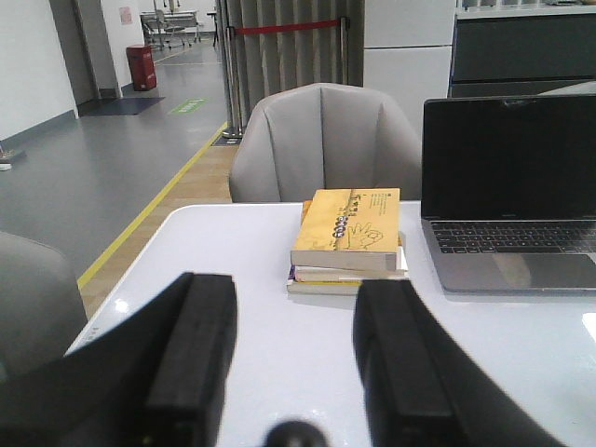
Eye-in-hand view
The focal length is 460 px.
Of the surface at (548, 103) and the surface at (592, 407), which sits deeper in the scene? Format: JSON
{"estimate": "surface at (548, 103)"}
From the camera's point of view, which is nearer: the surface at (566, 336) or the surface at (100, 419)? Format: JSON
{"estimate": "surface at (100, 419)"}
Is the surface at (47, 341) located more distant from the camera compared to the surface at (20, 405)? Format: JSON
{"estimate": true}
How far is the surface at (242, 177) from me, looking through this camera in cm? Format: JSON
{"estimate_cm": 106.3}
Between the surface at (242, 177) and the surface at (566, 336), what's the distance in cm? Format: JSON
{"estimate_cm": 72.0}
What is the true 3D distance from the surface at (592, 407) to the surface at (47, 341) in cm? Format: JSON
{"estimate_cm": 75.4}
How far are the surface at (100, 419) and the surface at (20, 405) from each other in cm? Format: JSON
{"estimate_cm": 1.1}
